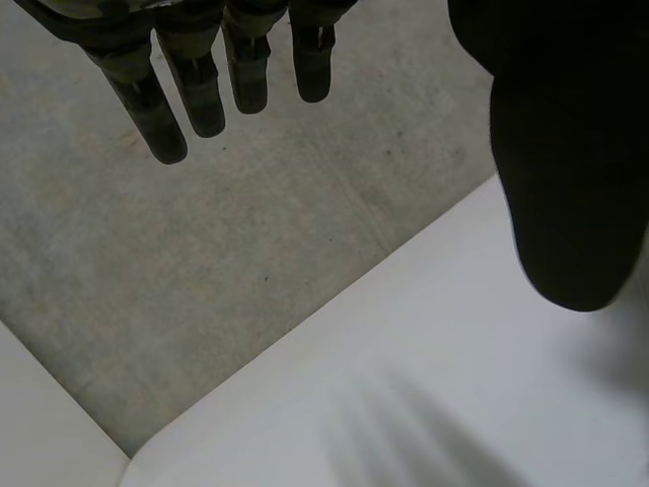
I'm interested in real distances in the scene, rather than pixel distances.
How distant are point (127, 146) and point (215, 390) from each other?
0.426 m

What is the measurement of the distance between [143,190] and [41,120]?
0.581ft

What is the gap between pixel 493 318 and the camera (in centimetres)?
35.6

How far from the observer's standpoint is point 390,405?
1.113 ft

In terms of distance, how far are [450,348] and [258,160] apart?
453 mm

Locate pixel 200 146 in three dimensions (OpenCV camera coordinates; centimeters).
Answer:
(-20.5, -16.4, 65.0)

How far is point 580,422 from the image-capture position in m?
0.223

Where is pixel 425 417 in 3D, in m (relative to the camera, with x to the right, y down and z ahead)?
(0.076, 0.130, 0.301)

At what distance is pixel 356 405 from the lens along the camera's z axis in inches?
14.54

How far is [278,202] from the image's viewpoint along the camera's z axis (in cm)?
68.3

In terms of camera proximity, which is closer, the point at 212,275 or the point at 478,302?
the point at 478,302

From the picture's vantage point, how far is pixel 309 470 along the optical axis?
1.083ft

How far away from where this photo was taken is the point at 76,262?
0.626 m

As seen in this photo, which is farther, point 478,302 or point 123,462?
point 123,462

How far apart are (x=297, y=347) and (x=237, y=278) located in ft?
0.536

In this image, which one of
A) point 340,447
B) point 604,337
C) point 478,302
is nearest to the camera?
point 604,337

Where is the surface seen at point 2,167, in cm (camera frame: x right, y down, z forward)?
(-48.7, -11.9, 59.5)

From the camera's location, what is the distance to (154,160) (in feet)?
2.094

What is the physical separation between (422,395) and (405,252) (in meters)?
0.383

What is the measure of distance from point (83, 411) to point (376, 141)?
2.167ft

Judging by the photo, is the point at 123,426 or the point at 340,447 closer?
the point at 340,447

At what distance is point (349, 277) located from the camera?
718 mm

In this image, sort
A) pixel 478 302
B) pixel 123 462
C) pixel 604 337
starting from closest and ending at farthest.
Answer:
pixel 604 337 < pixel 478 302 < pixel 123 462
